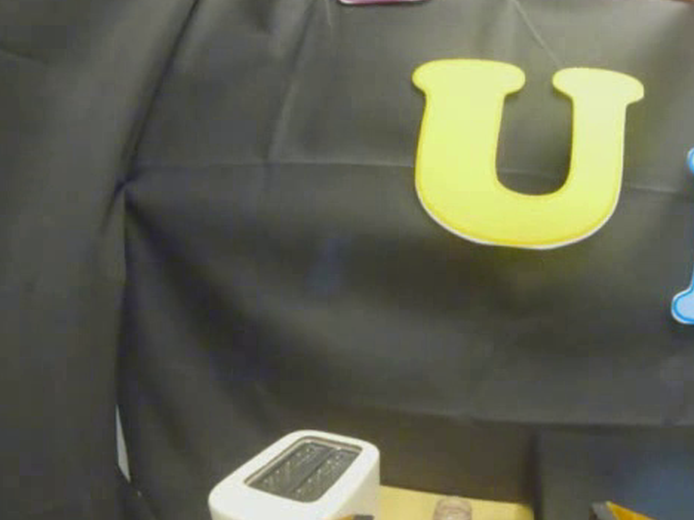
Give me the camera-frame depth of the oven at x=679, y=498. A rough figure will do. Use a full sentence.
In camera coordinates, the oven at x=679, y=498 has a depth of 32 cm.
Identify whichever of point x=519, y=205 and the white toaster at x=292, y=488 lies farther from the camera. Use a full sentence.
Of point x=519, y=205 and the white toaster at x=292, y=488, the one sitting further away is point x=519, y=205.
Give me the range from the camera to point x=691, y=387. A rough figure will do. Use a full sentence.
From the viewpoint of this photo, point x=691, y=387 is 56 cm away.
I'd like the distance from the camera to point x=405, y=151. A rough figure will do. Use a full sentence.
The range from the camera to point x=405, y=151 is 71 cm.
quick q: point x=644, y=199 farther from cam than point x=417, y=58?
No.
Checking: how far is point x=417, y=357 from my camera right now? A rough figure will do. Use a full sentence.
The distance from the camera to point x=417, y=357 is 70 cm.
